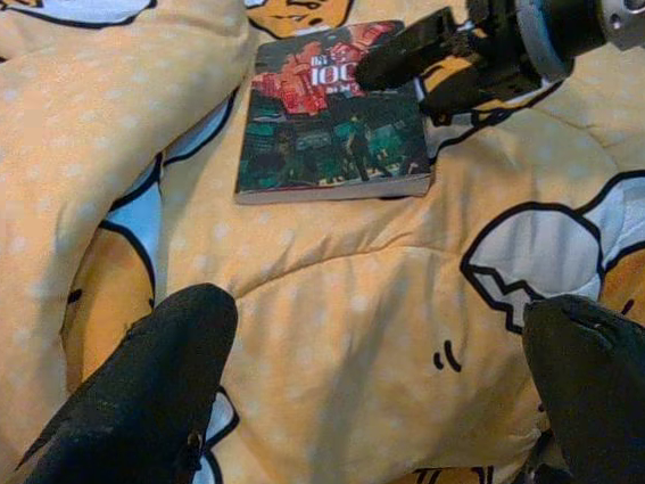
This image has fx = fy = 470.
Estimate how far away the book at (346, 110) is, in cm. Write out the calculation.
Physical size ≈ 13.0 cm
Edges: (248, 116), (418, 107)
Size in pixels = √((418 - 248)² + (116 - 107)²) = 170 px
Depth = focal length × physical size / size in pixels = 470 × 13.0 / 170 = 35.9 cm
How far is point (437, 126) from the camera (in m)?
0.36
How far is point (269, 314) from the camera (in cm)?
29.4
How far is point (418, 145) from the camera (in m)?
0.33
